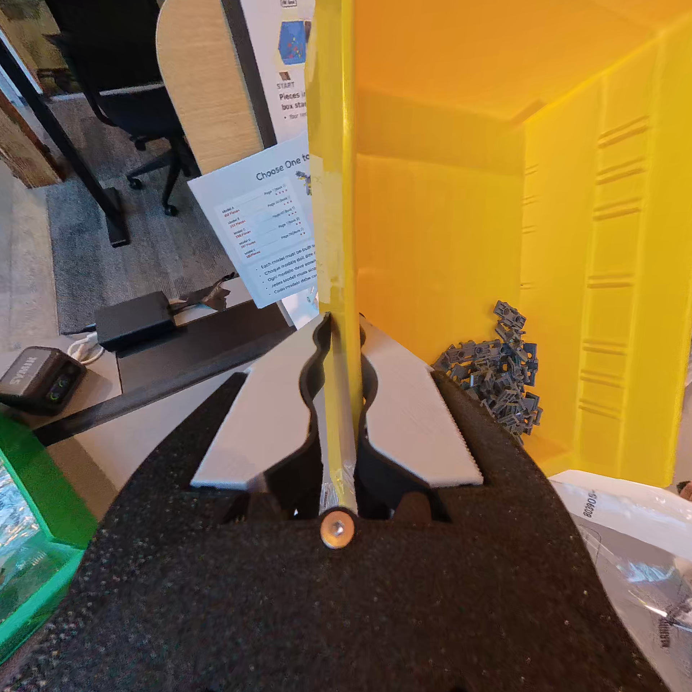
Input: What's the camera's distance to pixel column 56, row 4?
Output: 1.20 m.
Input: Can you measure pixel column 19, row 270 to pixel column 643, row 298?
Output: 2.20 m.
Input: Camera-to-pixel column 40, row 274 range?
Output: 1.41 m.
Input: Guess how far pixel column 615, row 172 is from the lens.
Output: 0.19 m.
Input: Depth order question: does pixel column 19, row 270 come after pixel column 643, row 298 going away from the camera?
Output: Yes.
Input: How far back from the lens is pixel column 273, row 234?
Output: 0.28 m.
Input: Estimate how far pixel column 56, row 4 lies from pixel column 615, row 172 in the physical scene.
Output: 2.15 m.
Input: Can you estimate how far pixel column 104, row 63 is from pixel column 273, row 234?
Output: 1.97 m.
